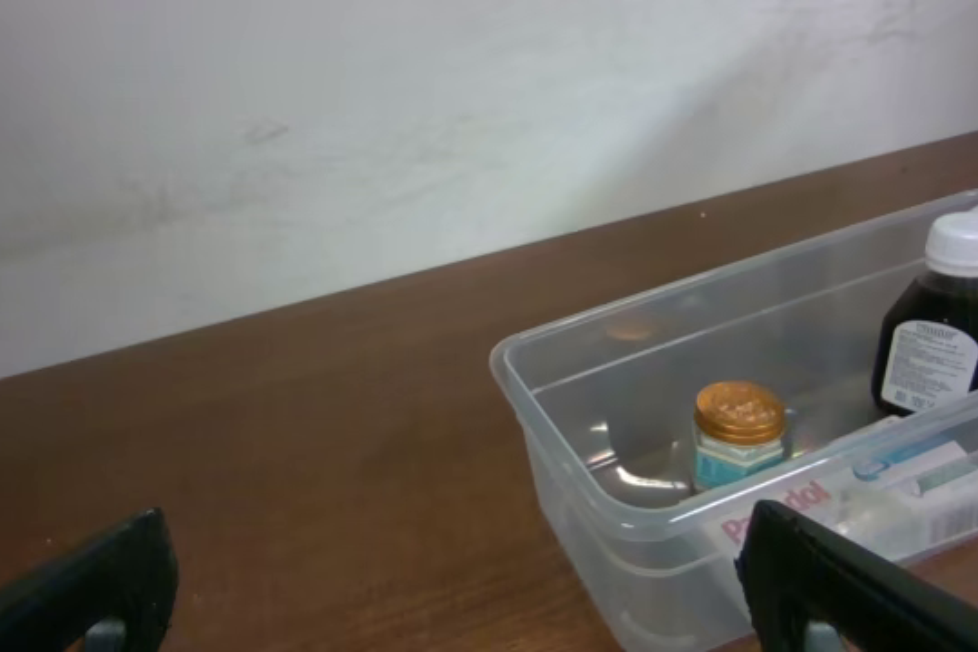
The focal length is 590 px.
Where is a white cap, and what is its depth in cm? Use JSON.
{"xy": [971, 236], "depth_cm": 26.6}
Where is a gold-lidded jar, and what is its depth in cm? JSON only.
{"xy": [741, 419], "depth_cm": 27.9}
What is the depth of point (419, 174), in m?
0.589
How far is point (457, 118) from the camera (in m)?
0.573
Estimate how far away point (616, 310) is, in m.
0.297
